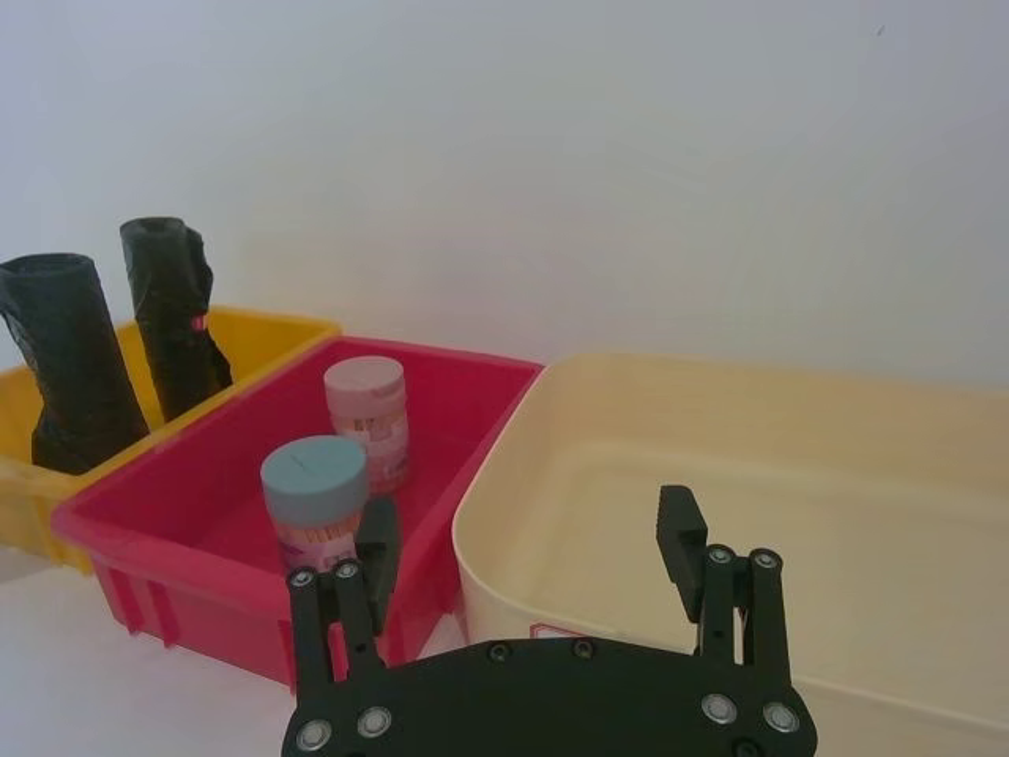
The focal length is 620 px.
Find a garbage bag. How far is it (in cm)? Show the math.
Location: (169, 275)
Edge pixels: (138, 321), (207, 308)
Size in pixels = √((207 − 138)² + (321 − 308)²) = 70 px
Real size ≈ 4.7 cm
Distance = focal length × real size ÷ size in pixels = 620 × 4.7 ÷ 70 = 41.6 cm
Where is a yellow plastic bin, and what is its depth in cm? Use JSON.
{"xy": [257, 343], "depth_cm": 52.0}
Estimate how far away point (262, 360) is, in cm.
52.5
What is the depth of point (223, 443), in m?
0.374
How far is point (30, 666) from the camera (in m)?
0.295
